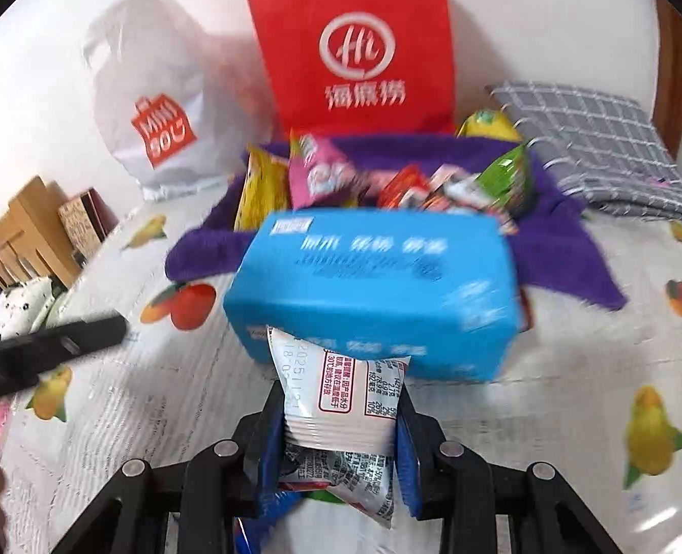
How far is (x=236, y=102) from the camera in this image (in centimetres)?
34.8

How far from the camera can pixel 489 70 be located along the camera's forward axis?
36.8cm

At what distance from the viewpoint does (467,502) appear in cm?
5.0

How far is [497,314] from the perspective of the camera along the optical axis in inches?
5.07

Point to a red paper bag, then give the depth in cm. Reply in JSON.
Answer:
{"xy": [358, 51], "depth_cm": 29.3}

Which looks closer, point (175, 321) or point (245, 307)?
point (245, 307)

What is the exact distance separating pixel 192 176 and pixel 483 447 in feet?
1.51

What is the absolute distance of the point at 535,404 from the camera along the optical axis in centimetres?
14.4

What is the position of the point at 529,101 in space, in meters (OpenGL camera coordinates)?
(0.261, 0.254, -0.330)

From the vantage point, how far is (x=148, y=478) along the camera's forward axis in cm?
5.6

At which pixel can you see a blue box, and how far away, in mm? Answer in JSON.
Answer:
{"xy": [374, 290], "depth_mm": 146}

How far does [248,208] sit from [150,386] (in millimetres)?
159

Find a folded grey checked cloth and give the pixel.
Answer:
[597,147]

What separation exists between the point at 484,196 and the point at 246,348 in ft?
0.65

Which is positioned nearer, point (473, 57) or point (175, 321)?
point (175, 321)

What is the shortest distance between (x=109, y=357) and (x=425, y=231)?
27.3 centimetres

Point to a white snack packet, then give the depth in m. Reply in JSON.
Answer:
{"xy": [341, 397], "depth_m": 0.097}

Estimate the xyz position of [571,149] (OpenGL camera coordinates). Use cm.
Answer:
(28.2, 16.8, -28.7)

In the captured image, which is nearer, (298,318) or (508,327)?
(508,327)

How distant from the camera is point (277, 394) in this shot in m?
0.10

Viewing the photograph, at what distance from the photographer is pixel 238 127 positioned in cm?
36.7
